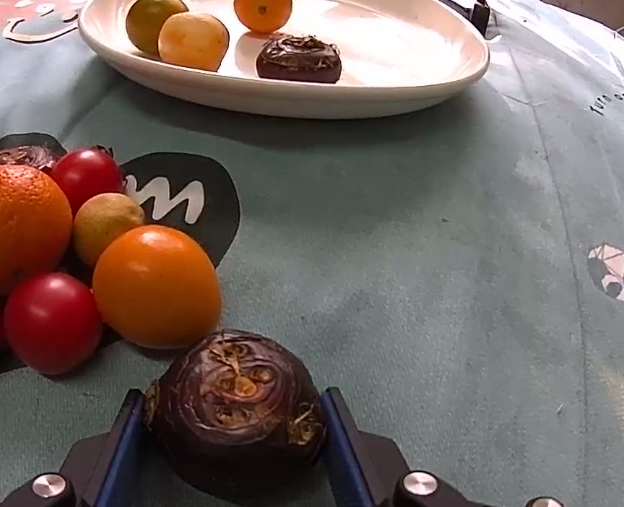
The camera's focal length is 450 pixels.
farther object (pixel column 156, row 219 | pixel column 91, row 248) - Pixel column 156, row 219
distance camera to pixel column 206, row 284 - 0.122m
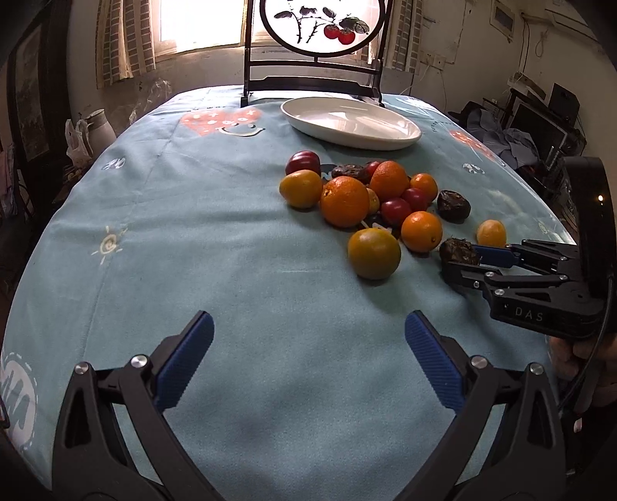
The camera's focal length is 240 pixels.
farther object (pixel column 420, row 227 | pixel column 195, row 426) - Pixel column 420, row 227
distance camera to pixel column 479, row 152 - 0.412m
